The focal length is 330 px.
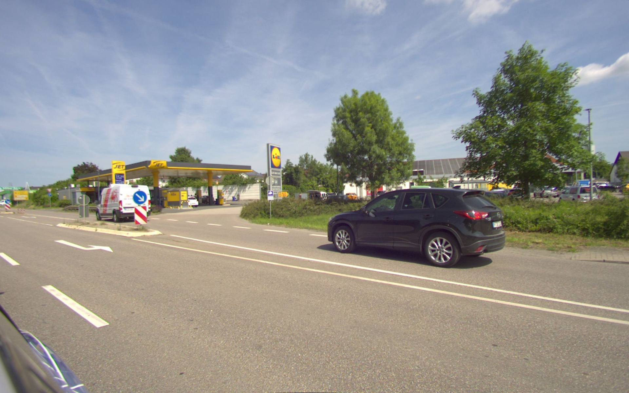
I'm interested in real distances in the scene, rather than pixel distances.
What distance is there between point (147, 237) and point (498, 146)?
18.3m

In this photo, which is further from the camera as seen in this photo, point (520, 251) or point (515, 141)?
point (515, 141)

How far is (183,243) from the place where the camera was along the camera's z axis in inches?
442

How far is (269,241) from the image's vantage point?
37.7ft

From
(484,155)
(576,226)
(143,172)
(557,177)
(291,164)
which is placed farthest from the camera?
(291,164)

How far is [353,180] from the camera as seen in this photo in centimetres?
2076

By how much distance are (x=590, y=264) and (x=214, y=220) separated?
21.3 m

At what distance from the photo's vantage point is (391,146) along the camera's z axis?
19505 millimetres

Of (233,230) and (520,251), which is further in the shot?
(233,230)

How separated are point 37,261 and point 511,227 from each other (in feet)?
35.8

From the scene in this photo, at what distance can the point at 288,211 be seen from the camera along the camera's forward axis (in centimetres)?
2183

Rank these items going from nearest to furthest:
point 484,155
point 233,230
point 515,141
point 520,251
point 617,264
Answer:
point 520,251, point 617,264, point 233,230, point 515,141, point 484,155

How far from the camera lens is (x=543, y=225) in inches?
251

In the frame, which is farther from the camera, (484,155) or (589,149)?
(484,155)

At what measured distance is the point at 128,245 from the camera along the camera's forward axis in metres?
10.9

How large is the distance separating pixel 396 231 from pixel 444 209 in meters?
1.14

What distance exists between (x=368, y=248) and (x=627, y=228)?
9757 mm

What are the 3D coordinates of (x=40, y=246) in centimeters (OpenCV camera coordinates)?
(-930, 172, 1128)

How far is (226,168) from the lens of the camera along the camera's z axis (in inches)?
1921

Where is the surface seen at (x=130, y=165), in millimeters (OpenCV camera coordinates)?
(-23737, -3796, 43268)

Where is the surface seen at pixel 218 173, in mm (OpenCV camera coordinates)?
(-14067, -3295, 50272)

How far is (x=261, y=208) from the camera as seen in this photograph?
23.5m

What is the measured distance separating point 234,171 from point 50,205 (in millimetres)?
37595
